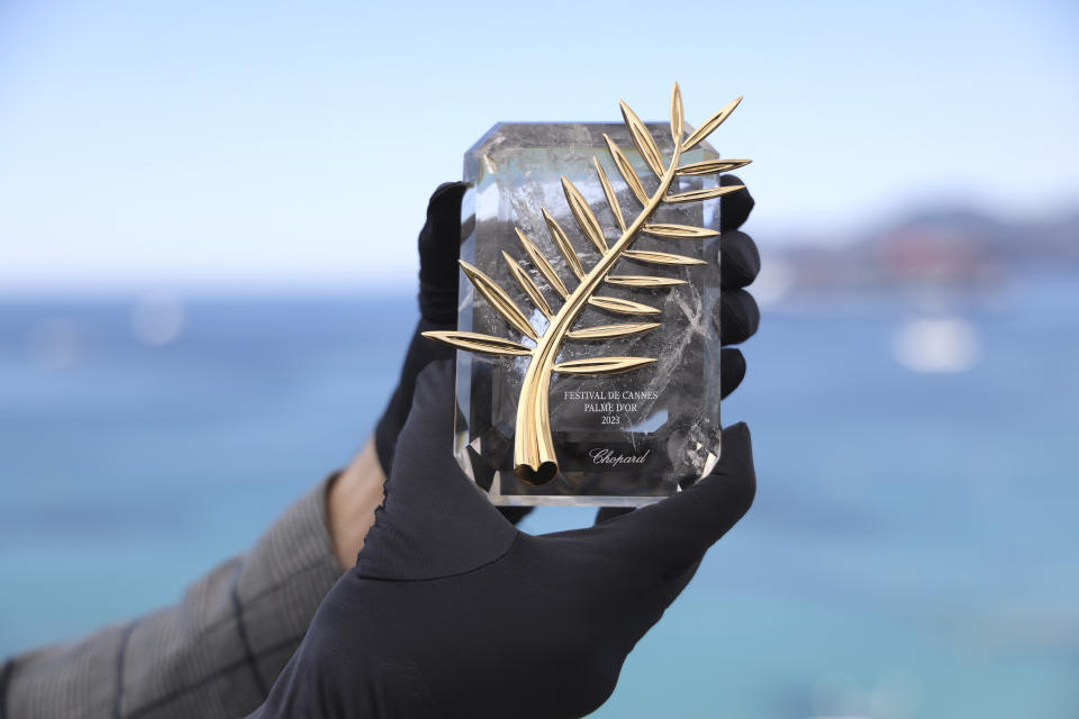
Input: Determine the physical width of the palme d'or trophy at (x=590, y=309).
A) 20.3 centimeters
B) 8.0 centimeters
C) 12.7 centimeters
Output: B
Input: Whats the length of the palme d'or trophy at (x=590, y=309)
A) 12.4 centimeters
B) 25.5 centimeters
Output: A
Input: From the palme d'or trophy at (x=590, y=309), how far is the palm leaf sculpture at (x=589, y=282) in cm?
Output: 0.8 centimeters
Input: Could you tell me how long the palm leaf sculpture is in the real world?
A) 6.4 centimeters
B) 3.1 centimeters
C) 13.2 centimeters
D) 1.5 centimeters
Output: C
